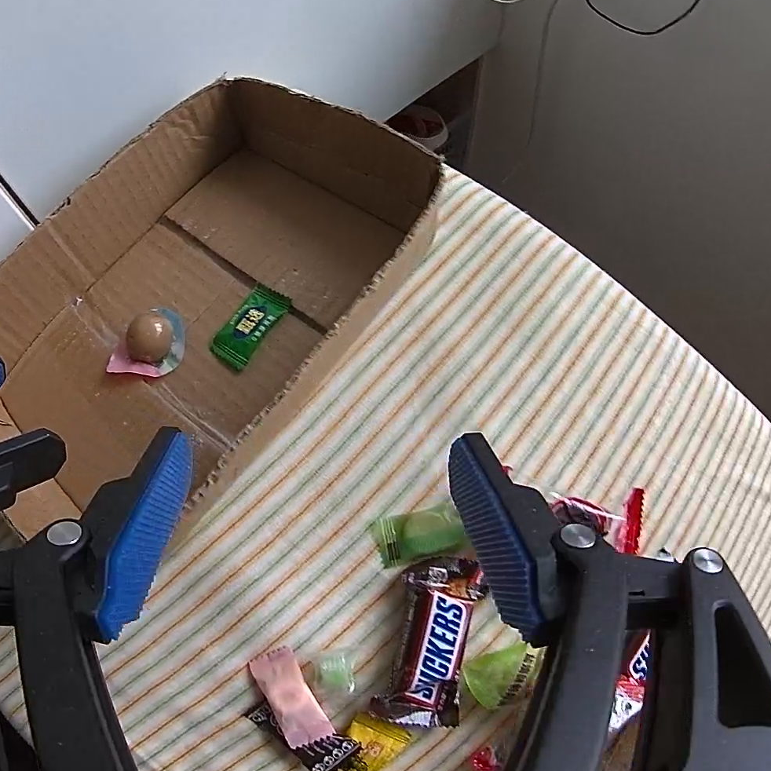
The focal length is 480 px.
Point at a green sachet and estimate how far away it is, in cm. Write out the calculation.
Location: (251, 327)
Endpoints: (221, 363), (276, 292)
Apparent size = √((276 - 221)² + (363 - 292)²) = 90 px
Physical size ≈ 4.7 cm
Depth = focal length · physical size / apparent size = 480 · 4.7 / 90 = 25.1 cm
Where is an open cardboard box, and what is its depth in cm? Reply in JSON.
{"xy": [377, 289], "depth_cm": 19.5}
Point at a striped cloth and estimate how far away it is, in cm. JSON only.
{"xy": [587, 352], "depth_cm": 22.6}
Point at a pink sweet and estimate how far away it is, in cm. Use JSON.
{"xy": [289, 695], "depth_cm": 15.9}
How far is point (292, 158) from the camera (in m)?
0.291
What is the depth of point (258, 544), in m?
0.202
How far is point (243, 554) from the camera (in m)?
0.200
